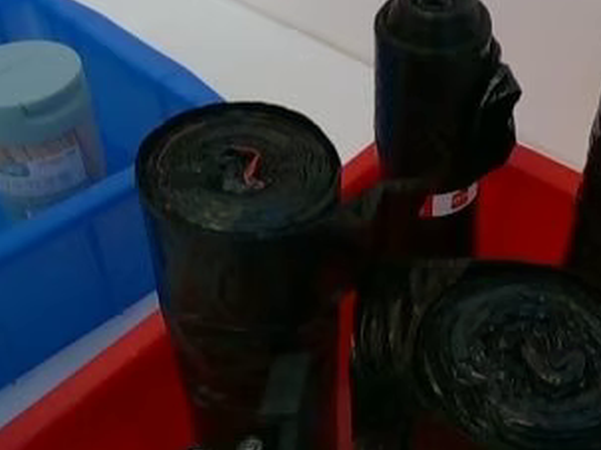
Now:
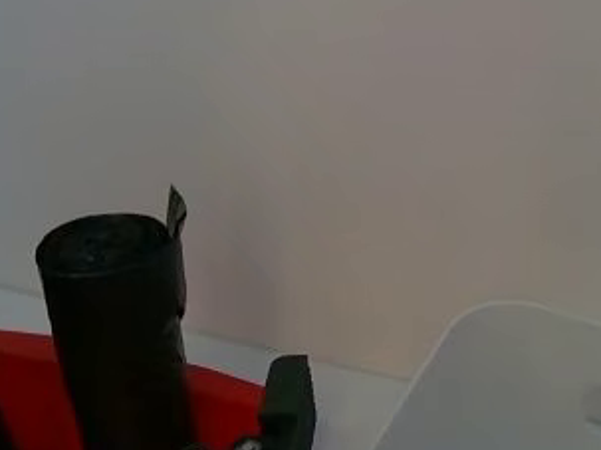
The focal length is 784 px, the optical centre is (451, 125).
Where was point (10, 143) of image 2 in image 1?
out of view
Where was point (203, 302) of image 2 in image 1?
out of view
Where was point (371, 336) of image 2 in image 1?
out of view
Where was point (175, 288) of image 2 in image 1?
out of view
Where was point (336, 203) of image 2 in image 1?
out of view
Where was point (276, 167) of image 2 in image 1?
out of view
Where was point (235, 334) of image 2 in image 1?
out of view
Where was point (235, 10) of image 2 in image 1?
out of view
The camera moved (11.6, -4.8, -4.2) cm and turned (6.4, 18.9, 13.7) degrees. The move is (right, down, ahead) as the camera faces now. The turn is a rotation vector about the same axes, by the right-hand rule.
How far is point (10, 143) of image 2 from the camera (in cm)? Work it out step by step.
Match in image 1: out of view, so can't triangulate
Depth by eye ≈ 42.3 cm
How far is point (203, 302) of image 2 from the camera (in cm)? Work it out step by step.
Match in image 1: out of view, so can't triangulate
Depth by eye ≈ 45.2 cm
